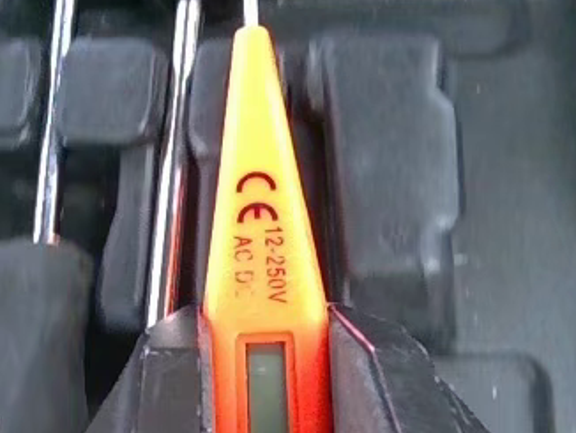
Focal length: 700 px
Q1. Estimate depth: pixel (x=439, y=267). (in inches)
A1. Roughly 4.2 inches from the viewpoint.

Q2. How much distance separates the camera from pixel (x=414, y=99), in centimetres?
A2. About 11.7 centimetres from the camera.

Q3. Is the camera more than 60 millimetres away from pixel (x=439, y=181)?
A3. Yes.

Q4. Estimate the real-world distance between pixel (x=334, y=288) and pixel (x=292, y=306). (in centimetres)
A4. About 1.4 centimetres.

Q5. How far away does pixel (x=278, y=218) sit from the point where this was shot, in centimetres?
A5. The depth is 9.9 centimetres.

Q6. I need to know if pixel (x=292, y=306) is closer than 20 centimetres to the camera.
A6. Yes.

